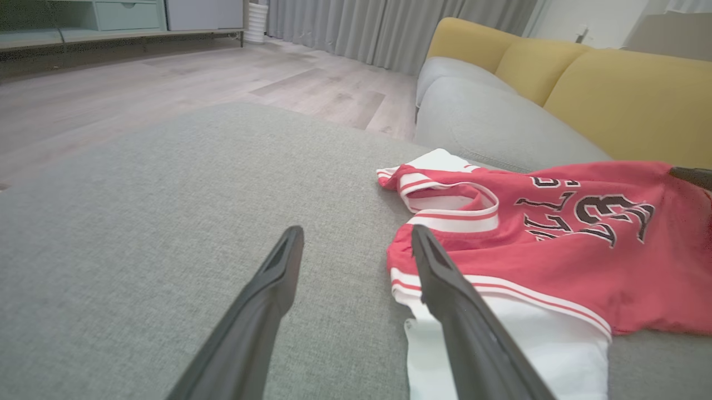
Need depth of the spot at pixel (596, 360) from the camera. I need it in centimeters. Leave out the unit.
15.9
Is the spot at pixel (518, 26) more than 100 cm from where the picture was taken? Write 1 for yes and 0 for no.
1
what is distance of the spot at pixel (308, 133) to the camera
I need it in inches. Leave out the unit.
14.9
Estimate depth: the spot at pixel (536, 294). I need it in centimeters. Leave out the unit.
18.2
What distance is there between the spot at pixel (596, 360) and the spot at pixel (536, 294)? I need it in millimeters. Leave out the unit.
49
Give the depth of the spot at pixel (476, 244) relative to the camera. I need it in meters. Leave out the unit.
0.218
